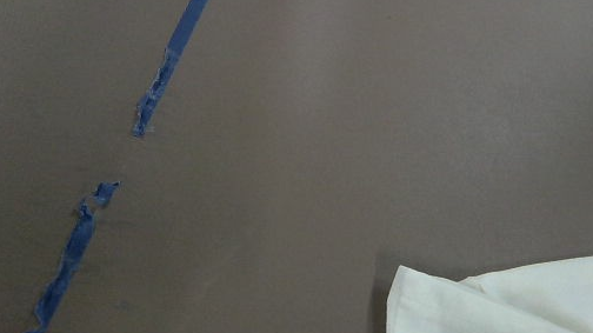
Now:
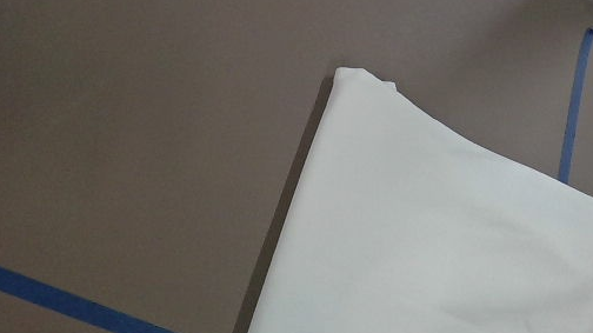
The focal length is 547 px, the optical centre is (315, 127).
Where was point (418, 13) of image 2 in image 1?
[557, 96]
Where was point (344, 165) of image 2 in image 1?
[523, 284]
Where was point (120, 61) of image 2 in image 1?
[263, 205]
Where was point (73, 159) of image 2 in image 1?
[232, 324]
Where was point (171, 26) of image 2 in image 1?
[307, 158]
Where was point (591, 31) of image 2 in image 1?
out of view
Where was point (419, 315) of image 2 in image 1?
out of view
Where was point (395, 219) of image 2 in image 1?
out of view
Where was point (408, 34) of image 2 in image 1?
[553, 121]
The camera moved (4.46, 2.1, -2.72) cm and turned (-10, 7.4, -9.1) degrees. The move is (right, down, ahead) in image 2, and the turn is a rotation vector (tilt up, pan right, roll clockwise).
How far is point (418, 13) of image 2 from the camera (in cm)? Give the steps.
Same point in image 1: (557, 96)
Lens distortion: small
Corrected for the turn = (557, 96) rotated by (10, -7.4, 9.1) degrees = (490, 35)
Parallax in x = 490 - 418 = 72 px
Pixels from centre = 490 - 315 = 175 px
Depth = (focal length · move right - pixels from centre · move ahead) / parallax = (547 · 4.46 - 175 · (-2.72)) / 72 = (2439.62 - (-476)) / 72 = 2915.62 / 72 = 40.5 cm
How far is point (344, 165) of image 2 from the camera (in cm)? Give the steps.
Same point in image 1: (523, 284)
Lens distortion: small
Corrected for the turn = (523, 284) rotated by (10, -7.4, 9.1) degrees = (422, 204)
Parallax in x = 422 - 344 = 78 px
Pixels from centre = 422 - 315 = 107 px
Depth = (focal length · move right - pixels from centre · move ahead) / parallax = (547 · 4.46 - 107 · (-2.72)) / 78 = (2439.62 - (-291.04)) / 78 = 2730.66 / 78 = 35.0 cm
